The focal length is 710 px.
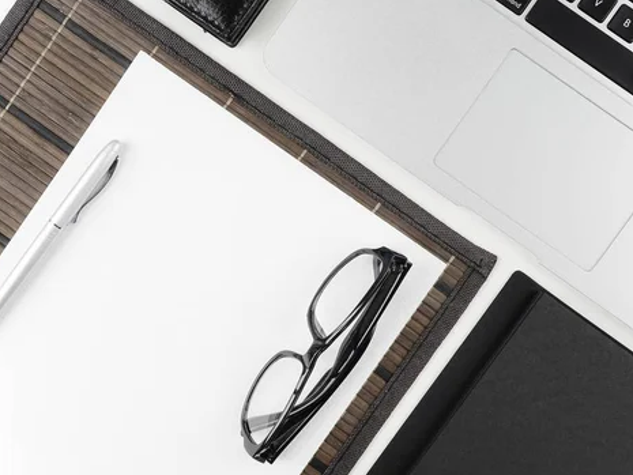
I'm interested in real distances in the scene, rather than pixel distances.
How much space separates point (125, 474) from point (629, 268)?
397mm

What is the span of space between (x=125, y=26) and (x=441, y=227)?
0.93 ft

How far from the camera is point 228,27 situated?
0.51m

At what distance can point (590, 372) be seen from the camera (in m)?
0.54

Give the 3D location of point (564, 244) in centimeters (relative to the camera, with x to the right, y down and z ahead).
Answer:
(18, 1, 52)

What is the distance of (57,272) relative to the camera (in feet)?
1.66

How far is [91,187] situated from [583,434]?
409 mm

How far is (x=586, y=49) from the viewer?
19.9 inches

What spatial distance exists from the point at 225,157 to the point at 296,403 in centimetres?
18

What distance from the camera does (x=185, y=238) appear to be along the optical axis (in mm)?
510

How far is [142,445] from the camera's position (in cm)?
51

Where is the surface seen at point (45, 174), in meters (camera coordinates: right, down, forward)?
(-0.20, -0.05, 0.53)

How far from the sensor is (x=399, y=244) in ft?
1.70

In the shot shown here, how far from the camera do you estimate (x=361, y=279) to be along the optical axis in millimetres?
516

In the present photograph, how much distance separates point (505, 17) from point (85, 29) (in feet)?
1.02

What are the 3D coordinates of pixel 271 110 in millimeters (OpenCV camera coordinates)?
(-34, -96, 538)

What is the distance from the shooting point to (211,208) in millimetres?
512

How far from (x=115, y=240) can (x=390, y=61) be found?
24cm
